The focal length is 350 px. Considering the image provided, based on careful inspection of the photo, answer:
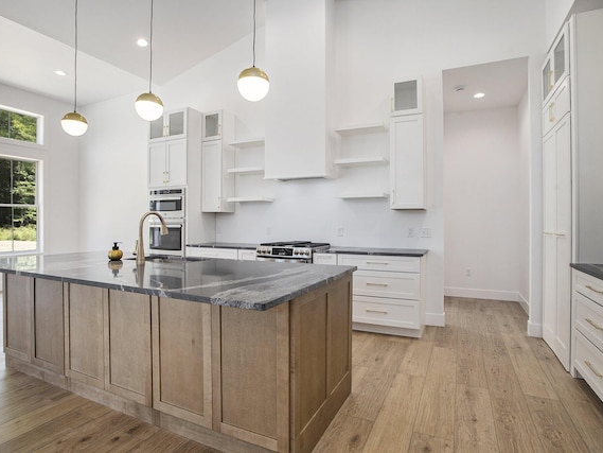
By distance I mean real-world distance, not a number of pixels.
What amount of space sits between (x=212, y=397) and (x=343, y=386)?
0.89 metres

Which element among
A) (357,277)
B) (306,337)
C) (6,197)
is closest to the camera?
(306,337)

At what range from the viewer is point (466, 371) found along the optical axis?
273 cm

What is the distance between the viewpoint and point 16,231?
233 inches

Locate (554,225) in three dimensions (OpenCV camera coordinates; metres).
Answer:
(2.17, -0.01, 2.97)

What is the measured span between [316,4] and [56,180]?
5.38 meters

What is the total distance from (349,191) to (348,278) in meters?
2.16

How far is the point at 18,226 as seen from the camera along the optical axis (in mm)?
5940

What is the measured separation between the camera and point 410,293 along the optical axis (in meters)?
3.51

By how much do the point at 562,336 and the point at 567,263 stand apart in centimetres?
62

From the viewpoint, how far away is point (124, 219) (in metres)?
6.20

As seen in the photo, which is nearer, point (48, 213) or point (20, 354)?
point (20, 354)

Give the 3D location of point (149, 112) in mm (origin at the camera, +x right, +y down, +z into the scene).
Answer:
(-1220, -913, 2849)

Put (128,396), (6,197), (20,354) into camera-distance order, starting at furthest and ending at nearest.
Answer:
(6,197) > (20,354) > (128,396)

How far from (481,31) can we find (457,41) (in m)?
0.25

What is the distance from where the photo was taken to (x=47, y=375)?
257cm

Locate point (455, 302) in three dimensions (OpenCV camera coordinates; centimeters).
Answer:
(221, 110, 501)

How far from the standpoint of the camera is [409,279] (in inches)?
138

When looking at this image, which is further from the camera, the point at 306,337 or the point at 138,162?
the point at 138,162

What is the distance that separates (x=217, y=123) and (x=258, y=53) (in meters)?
1.14

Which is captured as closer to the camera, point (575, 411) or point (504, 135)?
point (575, 411)

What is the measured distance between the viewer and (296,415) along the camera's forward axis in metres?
1.59

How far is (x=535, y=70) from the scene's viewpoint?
3527mm
